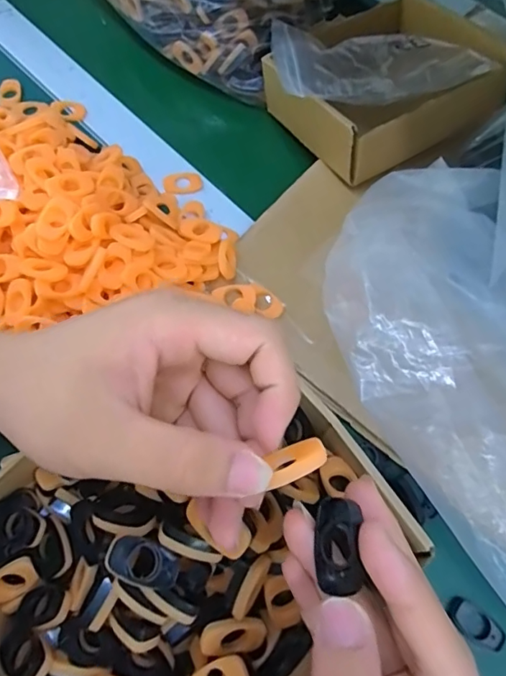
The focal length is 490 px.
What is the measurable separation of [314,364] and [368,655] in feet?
0.650

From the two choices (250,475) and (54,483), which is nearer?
(250,475)

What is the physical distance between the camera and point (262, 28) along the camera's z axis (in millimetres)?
418

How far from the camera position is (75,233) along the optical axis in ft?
1.059

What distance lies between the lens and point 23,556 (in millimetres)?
278

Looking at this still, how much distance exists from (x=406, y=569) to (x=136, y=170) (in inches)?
13.69

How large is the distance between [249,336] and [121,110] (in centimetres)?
34.4

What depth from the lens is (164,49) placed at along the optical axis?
0.440 metres

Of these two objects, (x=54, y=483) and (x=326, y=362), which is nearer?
(x=54, y=483)

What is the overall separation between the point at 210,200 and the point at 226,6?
0.177 meters

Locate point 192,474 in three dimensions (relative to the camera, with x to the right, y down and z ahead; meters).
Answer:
(-0.020, 0.045, 0.167)

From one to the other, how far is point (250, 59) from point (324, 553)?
16.21 inches

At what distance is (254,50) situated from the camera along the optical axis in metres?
0.427

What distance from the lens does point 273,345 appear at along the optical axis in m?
0.185

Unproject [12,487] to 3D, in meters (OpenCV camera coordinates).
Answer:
(-0.138, 0.085, 0.287)

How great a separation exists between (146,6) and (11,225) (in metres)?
0.244

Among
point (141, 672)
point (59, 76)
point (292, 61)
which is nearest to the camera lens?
point (141, 672)

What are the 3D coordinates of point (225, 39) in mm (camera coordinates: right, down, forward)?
(-25, -270, 418)

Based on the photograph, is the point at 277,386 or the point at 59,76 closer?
the point at 277,386

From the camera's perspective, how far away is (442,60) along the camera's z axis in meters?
0.378

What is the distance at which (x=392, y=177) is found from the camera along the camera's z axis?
0.328 metres

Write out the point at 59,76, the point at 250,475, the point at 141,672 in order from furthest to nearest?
the point at 59,76
the point at 141,672
the point at 250,475

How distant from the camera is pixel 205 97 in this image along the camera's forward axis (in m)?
0.482
